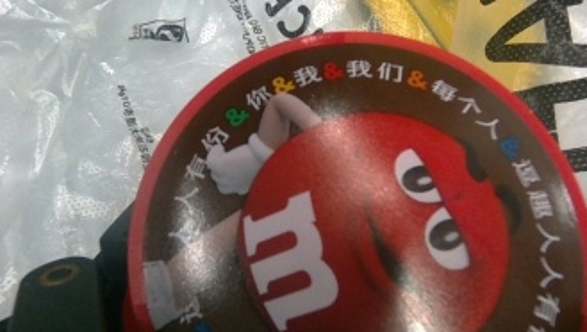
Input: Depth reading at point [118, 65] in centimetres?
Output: 13.7 cm.
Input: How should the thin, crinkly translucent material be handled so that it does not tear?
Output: Grip it gently, without pulling hard.
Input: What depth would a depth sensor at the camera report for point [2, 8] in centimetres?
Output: 11.5 cm.
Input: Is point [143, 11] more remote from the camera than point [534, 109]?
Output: Yes.
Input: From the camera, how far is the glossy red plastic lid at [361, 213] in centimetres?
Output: 4.7 cm.
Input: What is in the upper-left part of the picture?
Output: Crinkled translucent plastic with black printing.
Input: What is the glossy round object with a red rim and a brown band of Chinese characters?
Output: An M&M's lid or disc.
